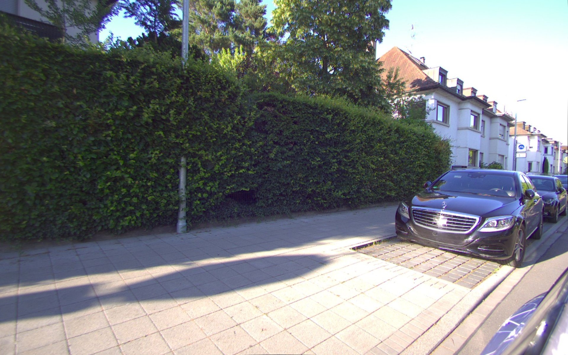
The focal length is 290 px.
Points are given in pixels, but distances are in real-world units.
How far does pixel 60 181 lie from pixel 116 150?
0.86 meters

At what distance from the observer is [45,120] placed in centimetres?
404

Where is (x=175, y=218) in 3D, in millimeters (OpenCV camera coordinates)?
(-1979, 811, 5569)

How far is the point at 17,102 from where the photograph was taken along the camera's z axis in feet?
12.5

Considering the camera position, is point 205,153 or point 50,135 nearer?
point 50,135

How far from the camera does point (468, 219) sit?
15.0ft

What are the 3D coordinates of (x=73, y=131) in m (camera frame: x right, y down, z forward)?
(-3.02, -0.60, 4.29)

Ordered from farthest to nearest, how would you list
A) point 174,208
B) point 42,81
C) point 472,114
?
1. point 472,114
2. point 174,208
3. point 42,81

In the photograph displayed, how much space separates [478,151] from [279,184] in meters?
25.0

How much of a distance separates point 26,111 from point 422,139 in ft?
39.1

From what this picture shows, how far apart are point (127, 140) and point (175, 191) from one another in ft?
3.89

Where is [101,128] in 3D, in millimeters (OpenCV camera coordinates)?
(-2765, -678, 4556)

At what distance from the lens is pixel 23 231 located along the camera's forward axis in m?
4.13

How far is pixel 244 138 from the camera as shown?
20.7 feet

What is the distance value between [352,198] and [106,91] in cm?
701

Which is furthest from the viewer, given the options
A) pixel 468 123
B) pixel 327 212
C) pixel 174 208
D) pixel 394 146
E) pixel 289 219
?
pixel 468 123

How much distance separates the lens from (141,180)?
502cm

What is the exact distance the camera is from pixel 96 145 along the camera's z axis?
4.54 metres

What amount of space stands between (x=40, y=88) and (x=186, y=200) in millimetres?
2707

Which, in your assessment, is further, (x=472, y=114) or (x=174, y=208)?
(x=472, y=114)

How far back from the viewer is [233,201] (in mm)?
6479

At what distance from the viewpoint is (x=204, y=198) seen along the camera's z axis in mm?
5800

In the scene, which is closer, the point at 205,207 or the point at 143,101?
the point at 143,101
